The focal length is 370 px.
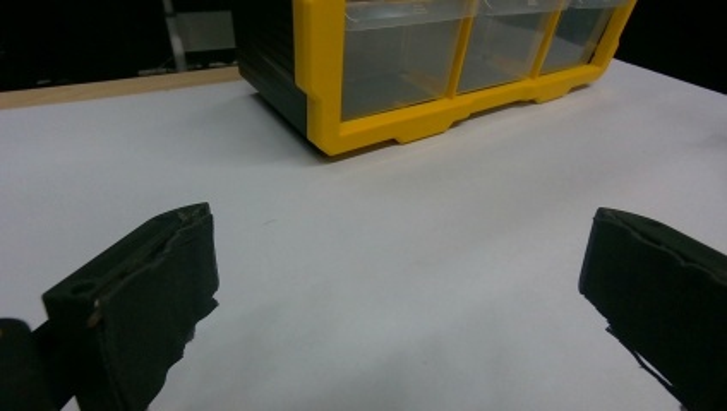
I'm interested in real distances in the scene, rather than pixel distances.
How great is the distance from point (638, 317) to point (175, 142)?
29.3 centimetres

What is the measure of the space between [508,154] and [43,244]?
315mm

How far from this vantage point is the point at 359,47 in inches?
9.58

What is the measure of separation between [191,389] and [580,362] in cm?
16.6

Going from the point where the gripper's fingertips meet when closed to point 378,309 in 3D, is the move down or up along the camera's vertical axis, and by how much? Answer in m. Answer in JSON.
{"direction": "down", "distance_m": 0.042}

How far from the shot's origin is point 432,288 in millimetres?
192

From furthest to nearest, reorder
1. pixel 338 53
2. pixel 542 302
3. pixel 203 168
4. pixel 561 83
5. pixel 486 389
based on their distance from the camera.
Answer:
pixel 561 83, pixel 203 168, pixel 338 53, pixel 542 302, pixel 486 389

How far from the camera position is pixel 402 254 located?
0.209m

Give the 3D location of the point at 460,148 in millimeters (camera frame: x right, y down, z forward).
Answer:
(80, -48, 309)

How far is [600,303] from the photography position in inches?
3.22

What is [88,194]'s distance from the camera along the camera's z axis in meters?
0.226

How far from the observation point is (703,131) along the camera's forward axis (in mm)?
372

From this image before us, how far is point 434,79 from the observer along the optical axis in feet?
0.988

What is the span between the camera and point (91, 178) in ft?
0.781

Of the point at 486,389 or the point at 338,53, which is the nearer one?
the point at 486,389

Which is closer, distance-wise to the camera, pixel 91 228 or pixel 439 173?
pixel 91 228

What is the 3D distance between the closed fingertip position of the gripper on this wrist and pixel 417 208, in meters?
0.132

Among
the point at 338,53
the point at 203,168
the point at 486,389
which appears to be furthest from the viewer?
the point at 203,168

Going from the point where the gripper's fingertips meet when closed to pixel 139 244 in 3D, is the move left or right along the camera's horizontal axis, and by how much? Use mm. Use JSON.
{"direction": "left", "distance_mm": 52}

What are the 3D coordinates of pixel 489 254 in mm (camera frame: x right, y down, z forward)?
(73, 28, 215)

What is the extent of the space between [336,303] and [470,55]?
0.239 meters

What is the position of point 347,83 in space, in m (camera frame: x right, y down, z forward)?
(-0.011, -0.084, 0.255)

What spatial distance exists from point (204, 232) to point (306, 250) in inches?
4.85

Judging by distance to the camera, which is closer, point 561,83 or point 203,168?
point 203,168

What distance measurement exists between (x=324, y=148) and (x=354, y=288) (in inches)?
4.37

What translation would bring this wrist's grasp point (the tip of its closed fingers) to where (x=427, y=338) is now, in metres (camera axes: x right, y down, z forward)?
(0.020, 0.053, 0.056)

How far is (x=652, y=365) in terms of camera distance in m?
0.071
